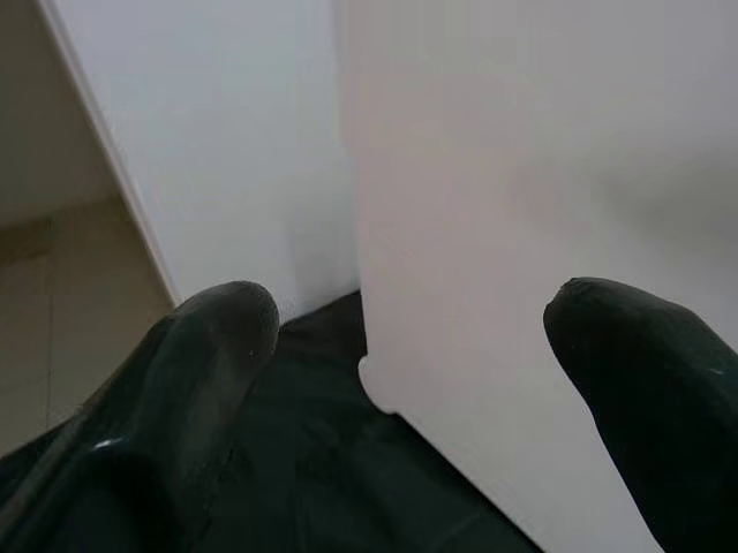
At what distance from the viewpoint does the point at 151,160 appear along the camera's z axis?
42.3cm

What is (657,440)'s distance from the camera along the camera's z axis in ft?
0.229

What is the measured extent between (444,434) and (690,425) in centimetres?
31.2

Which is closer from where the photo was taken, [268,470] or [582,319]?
[582,319]

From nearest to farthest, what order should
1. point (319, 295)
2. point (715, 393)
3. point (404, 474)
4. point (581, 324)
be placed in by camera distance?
1. point (715, 393)
2. point (581, 324)
3. point (404, 474)
4. point (319, 295)

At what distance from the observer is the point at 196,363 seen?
6.8 cm

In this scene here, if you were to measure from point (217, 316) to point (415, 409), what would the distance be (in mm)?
327

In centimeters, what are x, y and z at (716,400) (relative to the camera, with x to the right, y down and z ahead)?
(4.4, 1.6, 6.0)

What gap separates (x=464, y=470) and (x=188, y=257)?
0.324 m

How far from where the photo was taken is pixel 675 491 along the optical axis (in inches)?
2.64

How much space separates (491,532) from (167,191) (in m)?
0.392

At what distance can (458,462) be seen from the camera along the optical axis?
0.355 meters

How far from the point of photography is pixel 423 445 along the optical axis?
0.389 metres

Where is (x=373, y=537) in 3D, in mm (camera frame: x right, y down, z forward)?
(1, 186, 330)

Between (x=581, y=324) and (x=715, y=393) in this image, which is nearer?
(x=715, y=393)

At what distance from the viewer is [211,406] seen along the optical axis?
69 millimetres

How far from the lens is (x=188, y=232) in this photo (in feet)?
1.516

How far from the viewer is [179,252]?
463mm

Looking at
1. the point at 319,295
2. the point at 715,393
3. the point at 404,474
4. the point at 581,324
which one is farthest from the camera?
the point at 319,295

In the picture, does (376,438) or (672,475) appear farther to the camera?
(376,438)

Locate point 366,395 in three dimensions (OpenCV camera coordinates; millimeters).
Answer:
(-6, 118, 455)

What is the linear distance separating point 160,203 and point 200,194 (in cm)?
3.7
